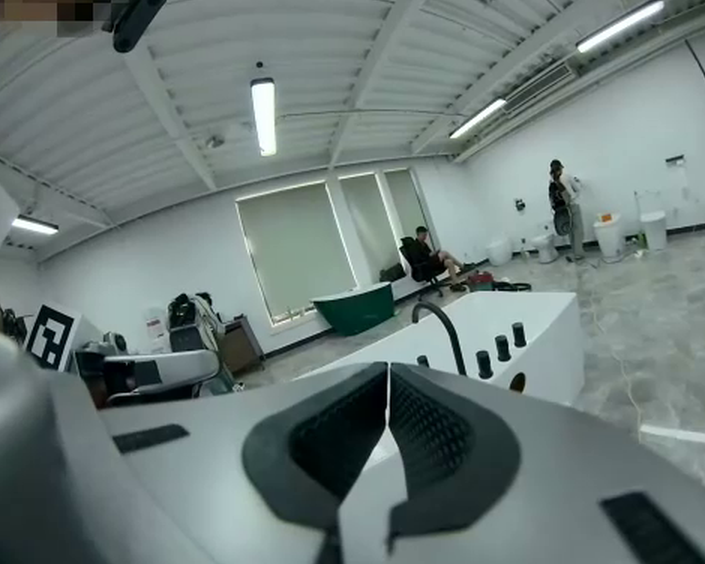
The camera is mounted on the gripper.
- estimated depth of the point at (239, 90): 1.61 meters
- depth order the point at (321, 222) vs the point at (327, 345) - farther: the point at (321, 222)
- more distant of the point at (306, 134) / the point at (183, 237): the point at (183, 237)
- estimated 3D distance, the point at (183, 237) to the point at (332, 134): 2.81 meters
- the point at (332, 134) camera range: 2.93 meters
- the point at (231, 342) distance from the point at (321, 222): 2.36 meters
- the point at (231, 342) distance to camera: 2.98 meters
